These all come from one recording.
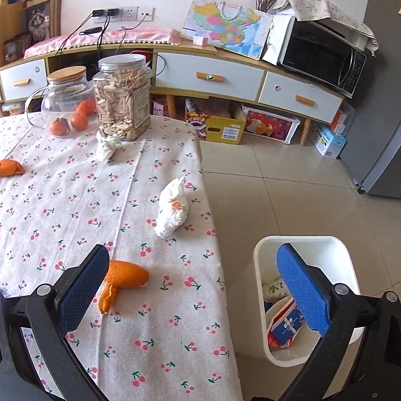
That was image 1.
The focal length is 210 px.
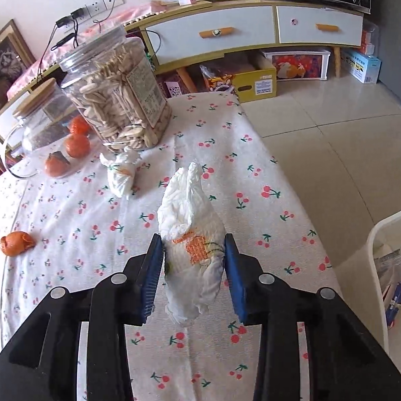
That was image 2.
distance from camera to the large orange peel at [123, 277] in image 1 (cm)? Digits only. 18.5
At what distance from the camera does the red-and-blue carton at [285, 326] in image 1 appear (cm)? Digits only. 35.2
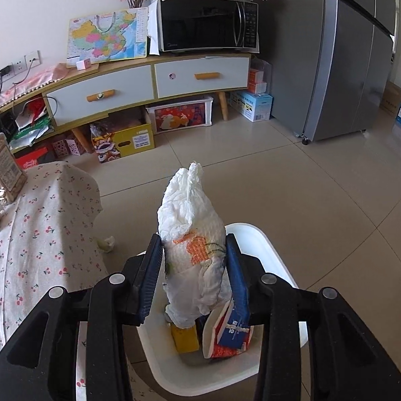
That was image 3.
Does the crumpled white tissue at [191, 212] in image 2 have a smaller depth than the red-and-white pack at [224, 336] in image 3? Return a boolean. True
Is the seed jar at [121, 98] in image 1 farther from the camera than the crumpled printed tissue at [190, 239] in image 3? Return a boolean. True
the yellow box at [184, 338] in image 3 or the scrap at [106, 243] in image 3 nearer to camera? yellow box
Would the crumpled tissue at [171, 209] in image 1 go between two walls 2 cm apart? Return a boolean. False
